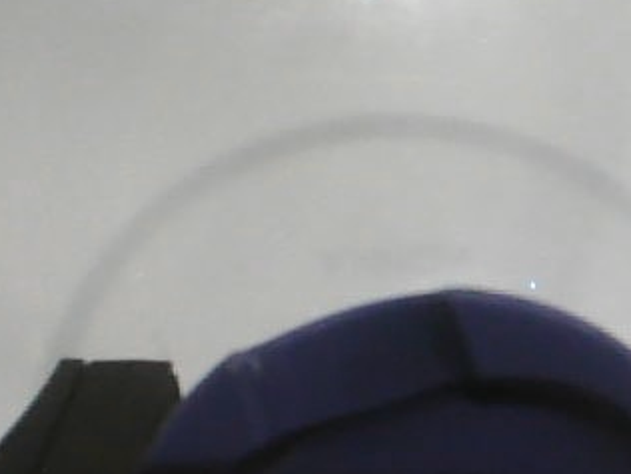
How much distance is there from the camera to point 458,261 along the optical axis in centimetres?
22.5

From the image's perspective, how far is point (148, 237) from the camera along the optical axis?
0.747 feet

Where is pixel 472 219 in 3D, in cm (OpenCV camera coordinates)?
(3.6, -0.4, 22.3)

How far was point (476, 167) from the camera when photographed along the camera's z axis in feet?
0.722

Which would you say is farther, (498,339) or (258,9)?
(258,9)

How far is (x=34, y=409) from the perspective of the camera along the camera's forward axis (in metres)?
0.098

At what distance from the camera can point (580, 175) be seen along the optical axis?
0.219 m

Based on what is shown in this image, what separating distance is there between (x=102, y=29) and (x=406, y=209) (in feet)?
0.253

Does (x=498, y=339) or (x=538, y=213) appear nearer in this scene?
(x=498, y=339)

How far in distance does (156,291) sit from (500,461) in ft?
0.518

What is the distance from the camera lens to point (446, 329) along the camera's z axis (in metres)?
0.080

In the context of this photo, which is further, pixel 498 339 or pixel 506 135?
pixel 506 135

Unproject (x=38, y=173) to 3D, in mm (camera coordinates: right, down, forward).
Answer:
(-61, -14, 226)

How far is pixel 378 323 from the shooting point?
8.1 centimetres

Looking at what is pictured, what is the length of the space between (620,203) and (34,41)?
0.135 m

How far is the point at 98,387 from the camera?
3.98 inches

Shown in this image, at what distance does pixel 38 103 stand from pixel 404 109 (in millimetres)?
80

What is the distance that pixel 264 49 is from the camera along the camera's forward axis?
0.714 feet

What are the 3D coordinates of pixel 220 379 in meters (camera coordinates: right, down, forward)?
(-0.008, 0.012, 0.081)

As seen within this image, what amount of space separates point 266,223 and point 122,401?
12.8 cm

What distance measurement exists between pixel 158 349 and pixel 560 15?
4.68 inches
